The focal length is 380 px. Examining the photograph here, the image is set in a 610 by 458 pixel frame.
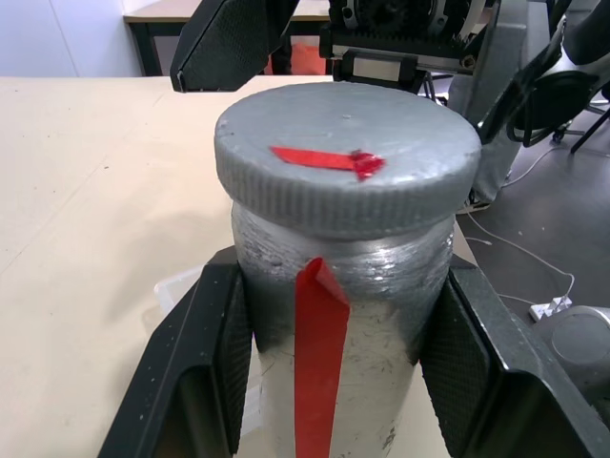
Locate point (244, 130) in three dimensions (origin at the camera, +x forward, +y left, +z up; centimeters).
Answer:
(6.7, 1.0, 1.8)

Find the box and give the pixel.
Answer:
(173,284)

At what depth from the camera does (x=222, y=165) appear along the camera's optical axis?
64 millimetres

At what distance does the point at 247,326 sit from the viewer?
82mm

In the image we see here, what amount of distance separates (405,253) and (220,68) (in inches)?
2.94

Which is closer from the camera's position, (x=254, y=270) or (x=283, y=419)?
(x=254, y=270)

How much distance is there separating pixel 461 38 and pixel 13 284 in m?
0.332

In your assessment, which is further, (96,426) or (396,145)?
(96,426)

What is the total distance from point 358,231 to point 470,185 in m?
0.021

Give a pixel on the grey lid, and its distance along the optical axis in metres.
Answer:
[345, 157], 0.060 metres

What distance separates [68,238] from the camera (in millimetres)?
325

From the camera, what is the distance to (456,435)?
0.069m

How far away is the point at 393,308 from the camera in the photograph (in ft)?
0.215

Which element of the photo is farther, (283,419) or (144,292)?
(144,292)

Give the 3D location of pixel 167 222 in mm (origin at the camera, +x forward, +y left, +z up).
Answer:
(342, 124, 7)

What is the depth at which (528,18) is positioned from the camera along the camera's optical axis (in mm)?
99

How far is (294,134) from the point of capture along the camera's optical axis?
6.6 cm

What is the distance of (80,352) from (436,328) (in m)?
0.239

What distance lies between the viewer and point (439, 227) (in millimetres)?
63
